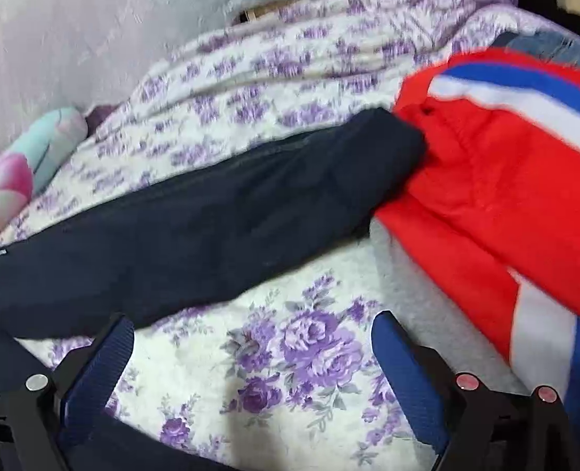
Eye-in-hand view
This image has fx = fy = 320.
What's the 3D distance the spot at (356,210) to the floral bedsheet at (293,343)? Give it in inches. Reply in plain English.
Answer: Going straight from the spot at (356,210) to the floral bedsheet at (293,343) covers 3.3 in.
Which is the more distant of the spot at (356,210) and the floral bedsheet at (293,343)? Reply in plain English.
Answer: Of the spot at (356,210) and the floral bedsheet at (293,343), the more distant from the viewpoint is the spot at (356,210).
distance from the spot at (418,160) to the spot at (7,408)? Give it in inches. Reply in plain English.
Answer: In the real scene, the spot at (418,160) and the spot at (7,408) are separated by 8.0 in, point to point.
